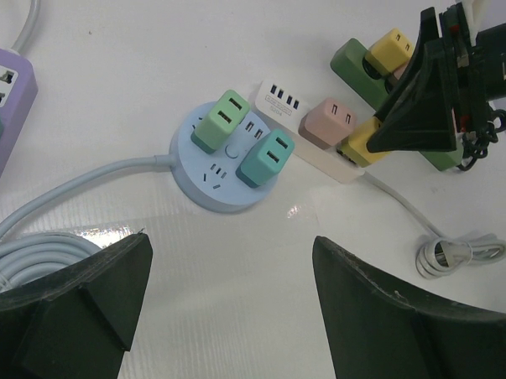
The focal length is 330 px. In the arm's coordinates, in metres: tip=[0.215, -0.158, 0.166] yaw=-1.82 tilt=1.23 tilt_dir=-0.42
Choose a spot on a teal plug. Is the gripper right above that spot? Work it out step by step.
Teal plug: pixel (264, 161)
Where the gripper would land: (158, 270)
Gap right in the image ≈ 0.065 m
Gap up in the image ≈ 0.087 m
Image right, in the arm's axes = (cos(yaw), sin(yaw)) = (cos(-1.82), sin(-1.82)) = (-0.247, -0.969)
Image up, in the arm's axes = (-sin(yaw), cos(yaw)) = (0.969, -0.247)
Move = gap right × image right + gap up × image up = 0.065 × (-0.247, -0.969) + 0.087 × (0.969, -0.247) = (0.068, -0.084) m
New position = tip + move = (0.215, -0.158) + (0.068, -0.084) = (0.283, -0.242) m
Distance to move = √(0.068² + (-0.084)²) = 0.108 m
Lined up (within 0.02 m)? 0.108 ≥ 0.02, so no
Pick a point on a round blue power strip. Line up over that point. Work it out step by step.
Round blue power strip: pixel (205, 176)
Where the gripper would land: (158, 270)
Gap right in the image ≈ 0.029 m
Gap up in the image ≈ 0.084 m
Image right, in the arm's axes = (cos(yaw), sin(yaw)) = (cos(-1.82), sin(-1.82)) = (-0.247, -0.969)
Image up, in the arm's axes = (-sin(yaw), cos(yaw)) = (0.969, -0.247)
Move = gap right × image right + gap up × image up = 0.029 × (-0.247, -0.969) + 0.084 × (0.969, -0.247) = (0.074, -0.049) m
New position = tip + move = (0.215, -0.158) + (0.074, -0.049) = (0.289, -0.207) m
Distance to move = √(0.074² + (-0.049)²) = 0.089 m
Lined up to begin with (within 0.02 m)? 0.089 ≥ 0.02, so no
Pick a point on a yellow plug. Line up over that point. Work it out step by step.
Yellow plug: pixel (391, 52)
Where the gripper would land: (158, 270)
Gap right in the image ≈ 0.256 m
Gap up in the image ≈ 0.280 m
Image right, in the arm's axes = (cos(yaw), sin(yaw)) = (cos(-1.82), sin(-1.82)) = (-0.247, -0.969)
Image up, in the arm's axes = (-sin(yaw), cos(yaw)) = (0.969, -0.247)
Move = gap right × image right + gap up × image up = 0.256 × (-0.247, -0.969) + 0.280 × (0.969, -0.247) = (0.208, -0.317) m
New position = tip + move = (0.215, -0.158) + (0.208, -0.317) = (0.423, -0.475) m
Distance to move = √(0.208² + (-0.317)²) = 0.379 m
Lined up to begin with (within 0.02 m)? 0.379 ≥ 0.02, so no
